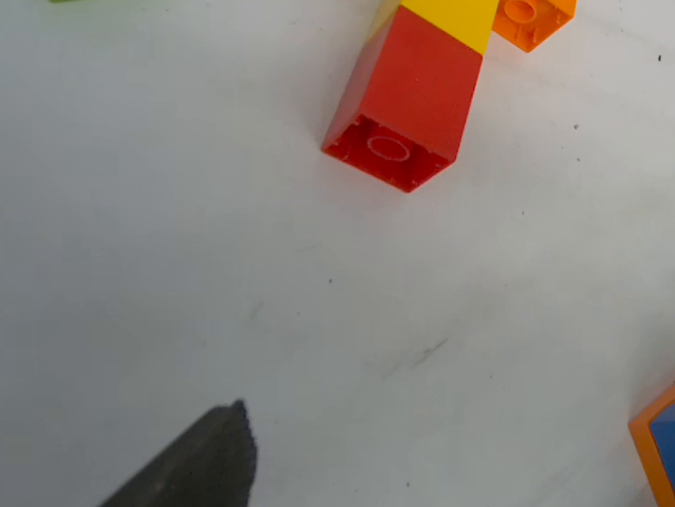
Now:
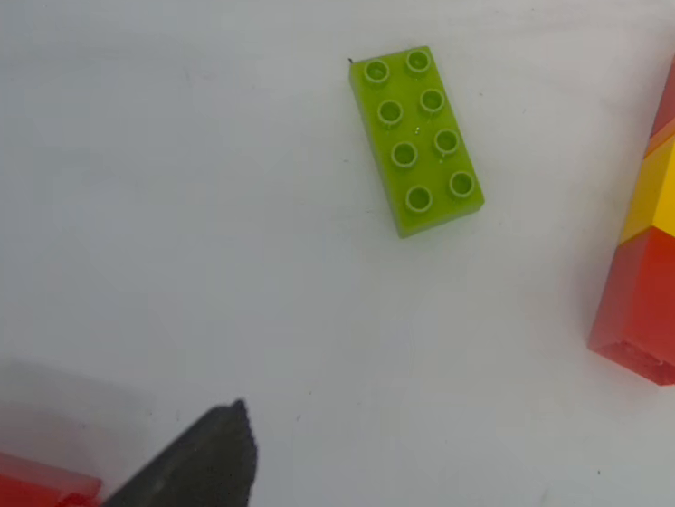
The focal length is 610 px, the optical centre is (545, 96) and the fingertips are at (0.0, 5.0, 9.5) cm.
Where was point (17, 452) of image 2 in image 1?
out of view
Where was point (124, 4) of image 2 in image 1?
out of view
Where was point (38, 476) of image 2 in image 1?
out of view
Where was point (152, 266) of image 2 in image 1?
out of view
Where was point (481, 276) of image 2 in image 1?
[177, 59]
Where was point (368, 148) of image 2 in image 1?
out of view
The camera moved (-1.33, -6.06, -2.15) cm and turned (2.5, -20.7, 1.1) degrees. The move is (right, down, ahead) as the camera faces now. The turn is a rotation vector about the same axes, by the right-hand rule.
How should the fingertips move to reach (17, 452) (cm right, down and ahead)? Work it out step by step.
Same point in image 1: out of view, so can't triangulate
Estimated depth ≈ 16.4 cm
Right of the camera ≈ -14.2 cm
Down from the camera ≈ 9.0 cm
From the fingertips = (right, down, depth) - fingertips = (-14.2, 9.0, 16.4) - (0.0, 5.0, 9.5) = (-14.2, 4.0, 6.9) cm
If I closed now, would that point be between the fingertips? no
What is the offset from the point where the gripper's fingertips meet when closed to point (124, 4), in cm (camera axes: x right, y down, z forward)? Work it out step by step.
Same point in image 1: out of view, so can't triangulate
Estimated depth ≈ 22.0 cm
Right of the camera ≈ -15.2 cm
Down from the camera ≈ -3.1 cm
From the fingertips = (right, down, depth) - fingertips = (-15.2, -3.1, 22.0) - (0.0, 5.0, 9.5) = (-15.2, -8.1, 12.5) cm
If I closed now, would that point be between the fingertips? no
